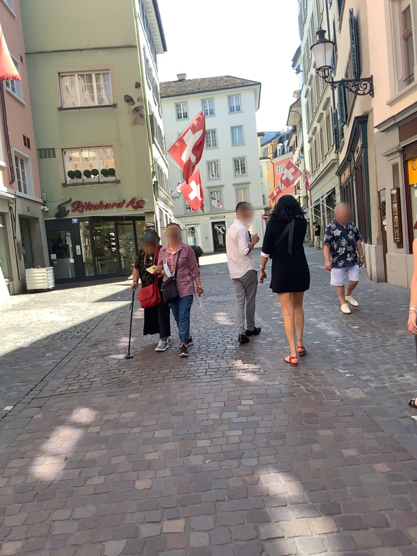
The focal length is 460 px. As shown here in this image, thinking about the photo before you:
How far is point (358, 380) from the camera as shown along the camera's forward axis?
158 inches

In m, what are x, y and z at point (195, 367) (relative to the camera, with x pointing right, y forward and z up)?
(-0.14, 4.70, -0.92)

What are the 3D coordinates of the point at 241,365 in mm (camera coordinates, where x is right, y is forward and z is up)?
(321, 4664, -894)

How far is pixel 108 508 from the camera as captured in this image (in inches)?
92.0

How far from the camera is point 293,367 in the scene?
14.8 ft

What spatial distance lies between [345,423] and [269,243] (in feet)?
6.83

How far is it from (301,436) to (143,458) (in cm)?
102

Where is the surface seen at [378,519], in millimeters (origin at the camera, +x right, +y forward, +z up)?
(771, 2111, -1110)

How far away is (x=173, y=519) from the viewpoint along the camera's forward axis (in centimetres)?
220

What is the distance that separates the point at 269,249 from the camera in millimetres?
4707

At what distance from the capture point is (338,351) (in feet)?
16.0

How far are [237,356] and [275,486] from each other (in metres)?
2.57

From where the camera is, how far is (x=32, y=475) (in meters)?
2.77

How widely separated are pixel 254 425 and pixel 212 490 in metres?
0.84

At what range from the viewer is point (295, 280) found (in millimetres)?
4617

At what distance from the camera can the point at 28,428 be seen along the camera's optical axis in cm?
352

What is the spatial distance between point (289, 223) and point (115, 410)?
2401mm
